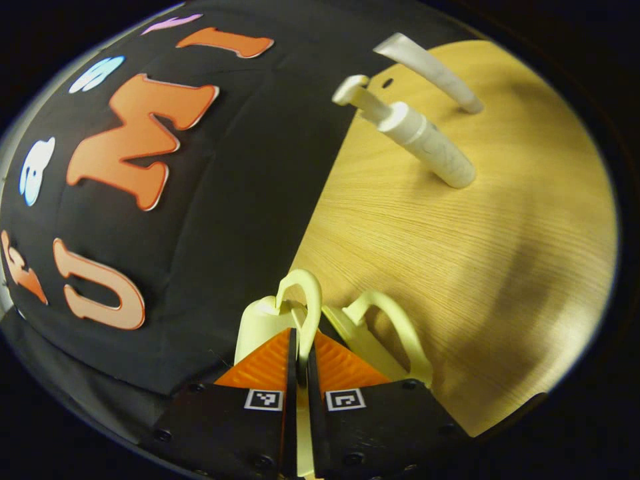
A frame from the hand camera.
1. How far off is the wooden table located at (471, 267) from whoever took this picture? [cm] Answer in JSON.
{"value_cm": 16.7}
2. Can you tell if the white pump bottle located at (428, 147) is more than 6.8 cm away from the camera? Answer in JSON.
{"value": true}
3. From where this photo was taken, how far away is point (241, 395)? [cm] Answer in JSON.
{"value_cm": 5.7}
